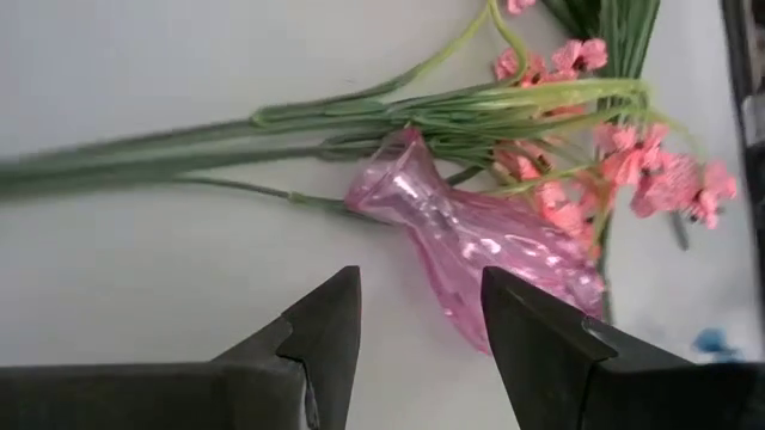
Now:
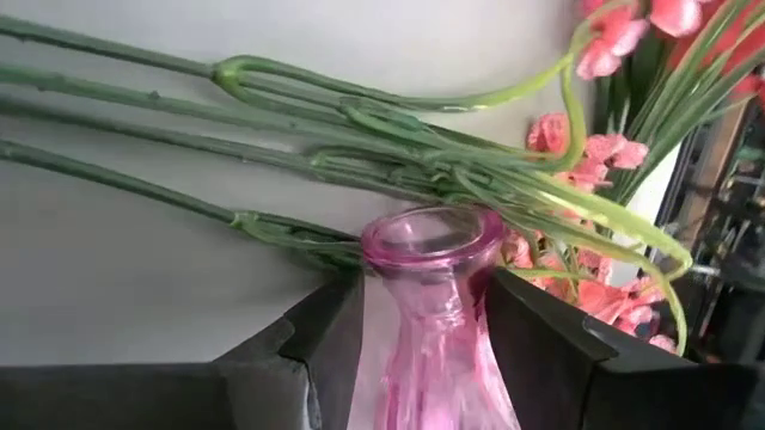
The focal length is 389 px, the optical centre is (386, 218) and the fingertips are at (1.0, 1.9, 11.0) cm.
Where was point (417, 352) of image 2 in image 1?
[428, 242]
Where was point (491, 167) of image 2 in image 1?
[438, 103]
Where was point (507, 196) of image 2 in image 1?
[480, 121]
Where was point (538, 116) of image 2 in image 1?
[496, 58]
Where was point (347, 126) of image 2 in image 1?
[337, 122]
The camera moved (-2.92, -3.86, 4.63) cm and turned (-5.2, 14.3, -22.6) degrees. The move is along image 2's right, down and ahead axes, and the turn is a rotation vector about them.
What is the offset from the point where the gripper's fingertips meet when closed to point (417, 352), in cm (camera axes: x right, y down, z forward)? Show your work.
Match in image 1: (428, 242)
Lens distortion: small
Corrected for the turn = (428, 242) rotated by (5.2, -14.3, 22.6) degrees = (327, 203)
Disparity in y = 203 − 352 = -149 px
Pixels from centre = 203 − 218 = -15 px
Depth = (focal length × move down − pixels from centre × move ahead) ÷ disparity = (389 × (-3.86) − (-15) × 4.63) ÷ (-149) = (-1501.54 − (-69.45)) ÷ (-149) = -1432.09 ÷ (-149) = 9.6 cm
Right of the camera = (x − centre x) × depth ÷ focal length = (417 − 386) × 9.6 ÷ 389 = 0.8 cm
Down from the camera = (y − centre y) × depth ÷ focal length = (352 − 218) × 9.6 ÷ 389 = 3.3 cm
Offset = (right, down, depth) − fingertips = (0.8, 3.3, 9.6) − (1.0, 1.9, 11.0) = (-0.2, 1.4, -1.4) cm
Between the fingers? yes
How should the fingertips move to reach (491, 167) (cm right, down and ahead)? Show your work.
Match in image 1: (438, 103)
Lens distortion: small
Corrected for the turn = (438, 103) rotated by (5.2, -14.3, 22.6) degrees = (391, 77)
Disparity in x = 391 − 491 = -100 px
Pixels from centre = 391 − 386 = 5 px
Depth = (focal length × move right − pixels from centre × move ahead) ÷ disparity = (389 × (-2.92) − 5 × 4.63) ÷ (-100) = (-1135.88 − 23.15) ÷ (-100) = -1159.03 ÷ (-100) = 11.6 cm
Right of the camera = (x − centre x) × depth ÷ focal length = (491 − 386) × 11.6 ÷ 389 = 3.1 cm
Down from the camera = (y − centre y) × depth ÷ focal length = (167 − 218) × 11.6 ÷ 389 = -1.5 cm
Offset = (right, down, depth) − fingertips = (3.1, -1.5, 11.6) − (1.0, 1.9, 11.0) = (2.1, -3.4, 0.6) cm
Between the fingers? no
